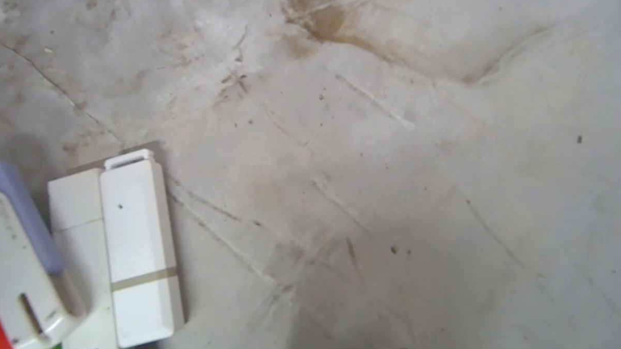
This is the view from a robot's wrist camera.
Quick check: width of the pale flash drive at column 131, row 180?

That'd be about 2.0 cm.

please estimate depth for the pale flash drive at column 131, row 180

Close to 11.2 cm.

